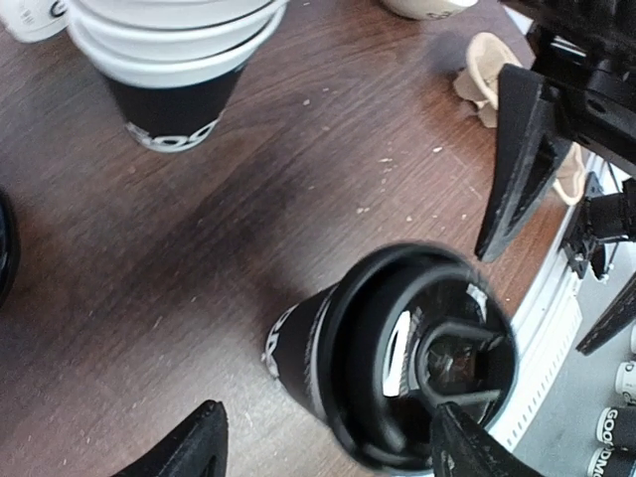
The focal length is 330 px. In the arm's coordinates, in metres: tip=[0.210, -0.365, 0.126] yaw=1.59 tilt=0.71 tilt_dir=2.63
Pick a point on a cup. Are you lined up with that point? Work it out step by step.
Cup: at (397, 358)
Going straight down, the gripper lands at: (330, 421)
Gap right in the image ≈ 0.019 m
Gap up in the image ≈ 0.020 m
Image right, in the arm's axes = (cos(yaw), sin(yaw)) = (cos(1.59), sin(1.59)) = (-0.019, 1.000)
Image up, in the arm's axes = (-sin(yaw), cos(yaw)) = (-1.000, -0.019)
Move = gap right × image right + gap up × image up = 0.019 × (-0.019, 1.000) + 0.020 × (-1.000, -0.019) = (-0.020, 0.019) m
Target = tip + move = (0.210, -0.365) + (-0.020, 0.019) = (0.190, -0.346) m
Length of the move = √((-0.020)² + 0.019²) = 0.028 m
Lined up (within 0.02 m)? 0.028 ≥ 0.02, so no
